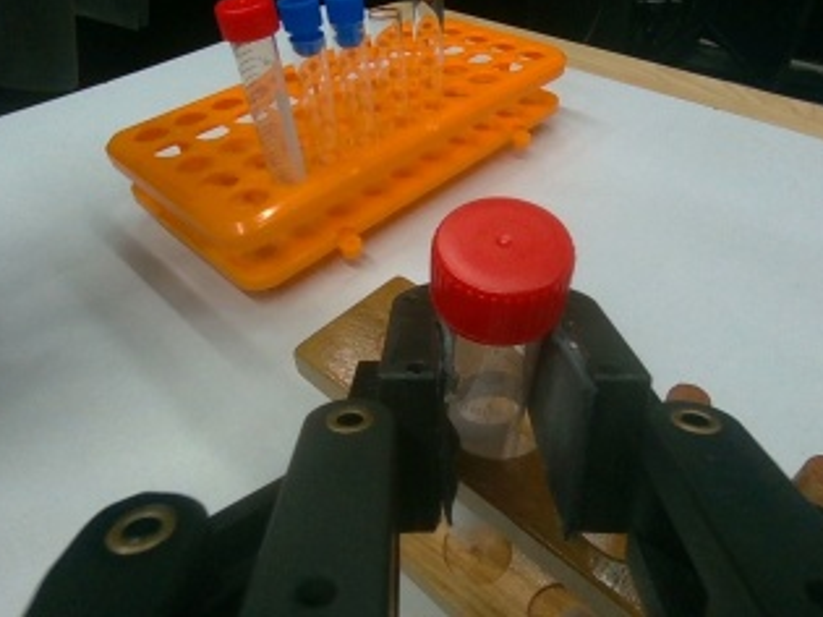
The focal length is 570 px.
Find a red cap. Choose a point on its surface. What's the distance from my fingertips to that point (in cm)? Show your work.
Where the fingertips would meet: pixel (477, 346), depth ≈ 11.2 cm
Red cap: pixel (500, 254), depth ≈ 6.6 cm
Ahead = object depth − fingertip depth = 6.6 − 11.2 = -4.6 cm
Right of the fingertips ≈ -0.1 cm
Down from the fingertips ≈ -1.4 cm
Total distance = √(ahead² + right² + down²) = √((-4.6)² + (-0.1)² + (-1.4)²) = 4.8 cm
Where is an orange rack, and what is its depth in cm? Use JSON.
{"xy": [262, 226], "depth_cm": 23.5}
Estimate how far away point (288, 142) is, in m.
0.240
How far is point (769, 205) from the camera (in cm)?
30.6
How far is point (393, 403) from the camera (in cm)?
7.7
